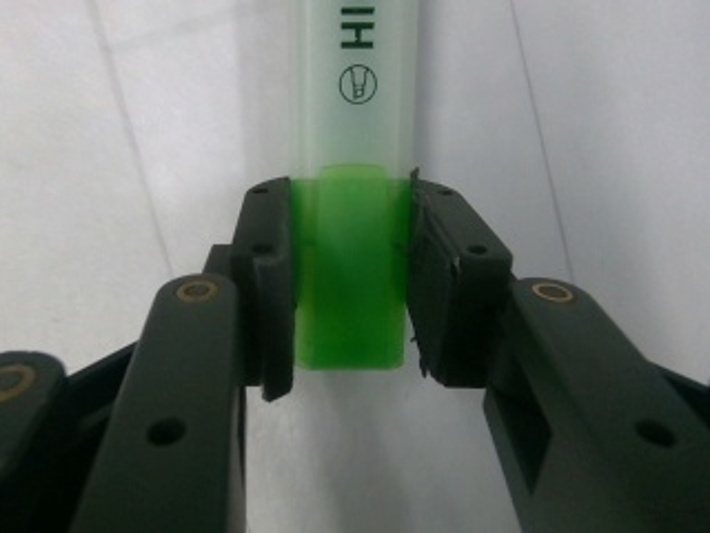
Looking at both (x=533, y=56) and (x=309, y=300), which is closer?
(x=309, y=300)

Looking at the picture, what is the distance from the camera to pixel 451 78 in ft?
0.371

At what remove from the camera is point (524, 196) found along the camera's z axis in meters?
0.117

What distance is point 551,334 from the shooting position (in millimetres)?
66

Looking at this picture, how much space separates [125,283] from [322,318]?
0.057 m

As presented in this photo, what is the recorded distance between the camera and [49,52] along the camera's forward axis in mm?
109

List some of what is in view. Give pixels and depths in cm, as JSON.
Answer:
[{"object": "highlighter pen", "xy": [356, 101], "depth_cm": 8.8}]

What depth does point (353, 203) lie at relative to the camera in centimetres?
8.8

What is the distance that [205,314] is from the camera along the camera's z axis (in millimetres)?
66

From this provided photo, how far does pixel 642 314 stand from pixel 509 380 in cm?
6.5

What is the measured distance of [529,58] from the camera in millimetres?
112

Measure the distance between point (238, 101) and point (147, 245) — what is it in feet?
0.136

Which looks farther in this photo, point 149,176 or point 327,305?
point 149,176

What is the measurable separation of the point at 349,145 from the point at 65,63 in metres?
0.076

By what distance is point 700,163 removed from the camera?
11.7cm

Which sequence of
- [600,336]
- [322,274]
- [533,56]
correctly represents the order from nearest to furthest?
[600,336] < [322,274] < [533,56]

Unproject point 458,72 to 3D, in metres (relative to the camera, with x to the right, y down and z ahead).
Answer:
(0.023, -0.045, 0.113)

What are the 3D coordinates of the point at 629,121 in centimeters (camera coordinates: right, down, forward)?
(6.3, -3.4, 11.6)
